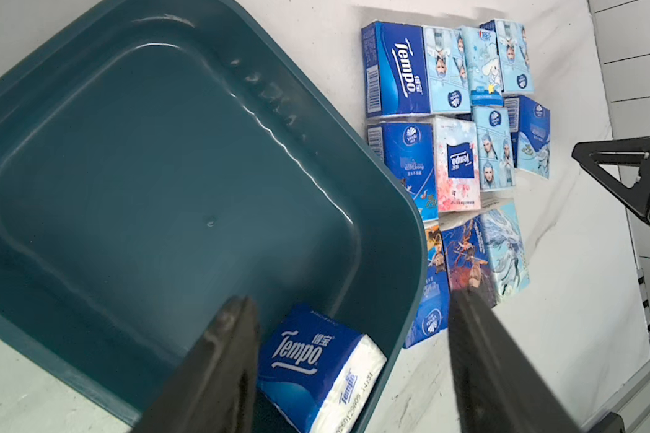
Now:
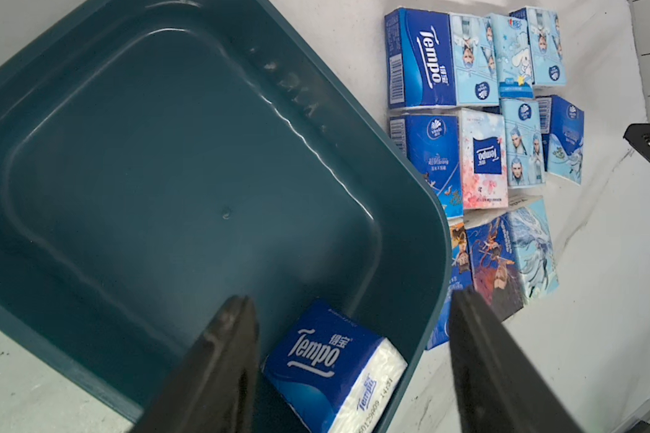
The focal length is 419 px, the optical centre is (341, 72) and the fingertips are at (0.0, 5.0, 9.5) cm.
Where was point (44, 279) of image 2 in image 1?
[33, 289]
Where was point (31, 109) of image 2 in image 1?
[20, 123]
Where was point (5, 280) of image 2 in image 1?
out of view
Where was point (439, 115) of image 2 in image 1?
[414, 123]
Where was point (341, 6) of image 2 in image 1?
[320, 20]
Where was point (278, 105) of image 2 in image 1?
[260, 115]
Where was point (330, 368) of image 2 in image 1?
[314, 365]
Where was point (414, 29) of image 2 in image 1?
[390, 41]
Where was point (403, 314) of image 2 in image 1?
[382, 313]
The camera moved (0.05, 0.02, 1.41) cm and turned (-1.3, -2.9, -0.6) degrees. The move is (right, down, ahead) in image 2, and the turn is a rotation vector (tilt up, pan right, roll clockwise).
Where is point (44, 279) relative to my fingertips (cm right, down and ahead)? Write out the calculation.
In image 1: (33, 289)
Lens distortion: small
With the camera's turn undone = (33, 289) rotated by (1.3, 2.9, 0.6) degrees = (66, 267)
Disparity in x = 66 - 44 = 22 px
Pixels from centre = 66 - 341 = -275 px
Depth = (focal length × move right - pixels from centre × move ahead) / disparity = (419 × 0.05 - (-275) × 1.41) / 22 = (20.95 - (-387.75)) / 22 = 408.7 / 22 = 18.6 cm
Right of the camera ≈ -13.3 cm
Down from the camera ≈ 8.6 cm
From the fingertips = (right, down, depth) - fingertips = (-13.3, 8.6, 18.6) - (0.0, 5.0, 9.5) = (-13.3, 3.6, 9.1) cm
Between the fingers? no
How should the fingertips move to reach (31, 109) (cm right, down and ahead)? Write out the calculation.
In image 1: (20, 123)
Lens distortion: small
With the camera's turn undone = (20, 123) rotated by (1.3, 2.9, 0.6) degrees = (53, 109)
Disparity in x = 53 - 31 = 22 px
Pixels from centre = 53 - 341 = -288 px
Depth = (focal length × move right - pixels from centre × move ahead) / disparity = (419 × 0.05 - (-288) × 1.41) / 22 = (20.95 - (-406.08)) / 22 = 427.03 / 22 = 19.4 cm
Right of the camera = (x - centre x) × depth / focal length = (31 - 341) × 19.4 / 419 = -14.4 cm
Down from the camera = (y - centre y) × depth / focal length = (109 - 72) × 19.4 / 419 = 1.7 cm
From the fingertips = (right, down, depth) - fingertips = (-14.4, 1.7, 19.4) - (0.0, 5.0, 9.5) = (-14.4, -3.3, 9.9) cm
Between the fingers? no
